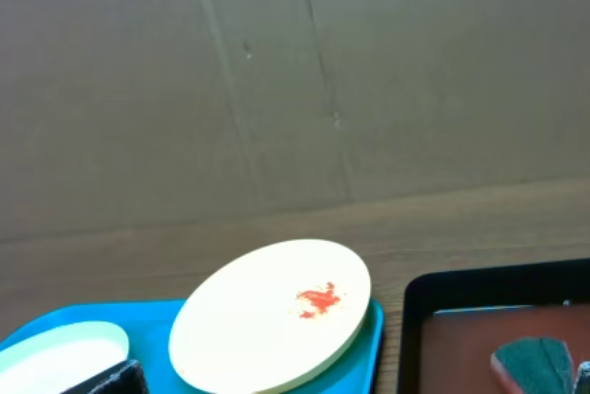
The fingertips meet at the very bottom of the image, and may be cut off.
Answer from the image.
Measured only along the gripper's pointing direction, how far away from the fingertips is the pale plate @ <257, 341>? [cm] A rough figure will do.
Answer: About 24 cm.
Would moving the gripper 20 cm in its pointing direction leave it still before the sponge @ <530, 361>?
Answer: No.
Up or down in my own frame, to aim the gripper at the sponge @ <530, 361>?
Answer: Down.
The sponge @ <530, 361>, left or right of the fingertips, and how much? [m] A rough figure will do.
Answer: Right by 0.11 m.
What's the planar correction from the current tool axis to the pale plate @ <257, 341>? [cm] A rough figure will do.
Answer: Left by 9 cm, then down by 19 cm.
